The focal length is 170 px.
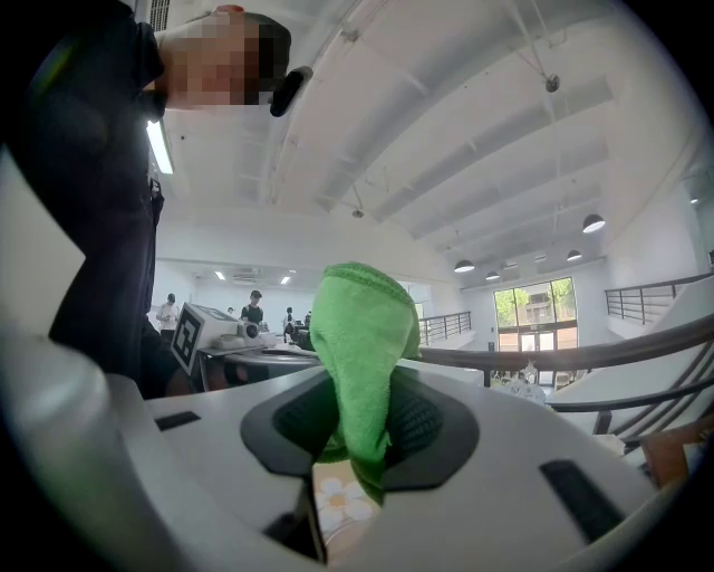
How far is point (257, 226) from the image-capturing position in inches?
111.65

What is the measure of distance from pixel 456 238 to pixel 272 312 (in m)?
5.67

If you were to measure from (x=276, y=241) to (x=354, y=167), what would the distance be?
1971 mm

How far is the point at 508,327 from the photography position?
4748mm

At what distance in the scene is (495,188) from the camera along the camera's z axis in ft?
8.58

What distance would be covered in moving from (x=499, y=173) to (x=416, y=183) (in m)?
1.64

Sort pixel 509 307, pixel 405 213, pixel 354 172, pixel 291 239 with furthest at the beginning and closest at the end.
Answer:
pixel 509 307
pixel 405 213
pixel 291 239
pixel 354 172

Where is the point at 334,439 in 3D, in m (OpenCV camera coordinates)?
(-0.016, 0.095, 0.081)

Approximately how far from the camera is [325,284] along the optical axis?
0.328ft

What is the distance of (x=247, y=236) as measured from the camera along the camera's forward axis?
2.73m

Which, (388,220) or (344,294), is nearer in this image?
(344,294)

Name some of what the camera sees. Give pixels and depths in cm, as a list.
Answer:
- green cloth (364, 323): 9.1 cm

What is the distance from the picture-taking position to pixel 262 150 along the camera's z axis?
178.7 cm

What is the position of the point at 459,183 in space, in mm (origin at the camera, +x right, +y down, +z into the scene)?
(1941, -1979, 2743)

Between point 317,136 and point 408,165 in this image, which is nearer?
point 317,136

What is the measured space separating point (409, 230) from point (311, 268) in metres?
2.83

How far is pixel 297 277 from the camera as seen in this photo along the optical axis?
479.3 centimetres

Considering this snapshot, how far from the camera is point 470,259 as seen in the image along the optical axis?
5.26 metres
